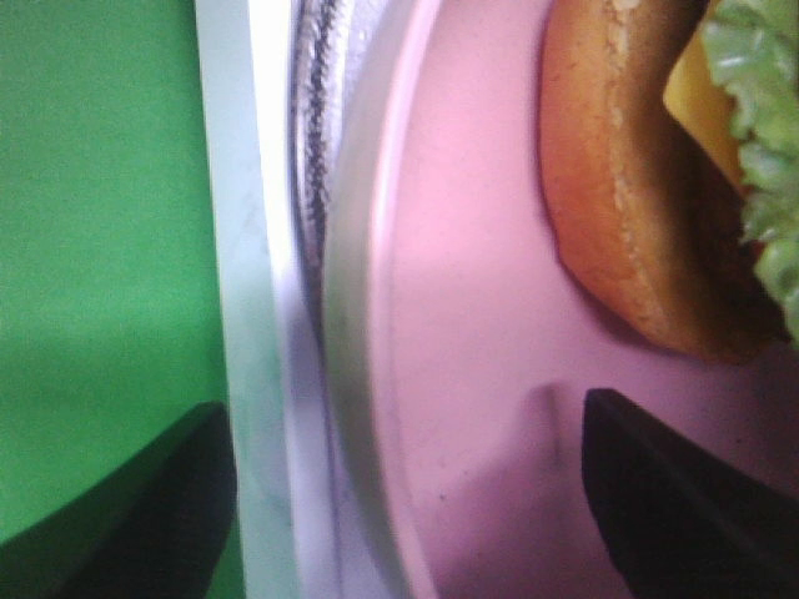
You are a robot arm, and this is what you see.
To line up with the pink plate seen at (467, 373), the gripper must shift right.
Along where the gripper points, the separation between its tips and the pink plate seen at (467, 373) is 11 mm.
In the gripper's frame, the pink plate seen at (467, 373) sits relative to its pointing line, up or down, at 8 mm up.
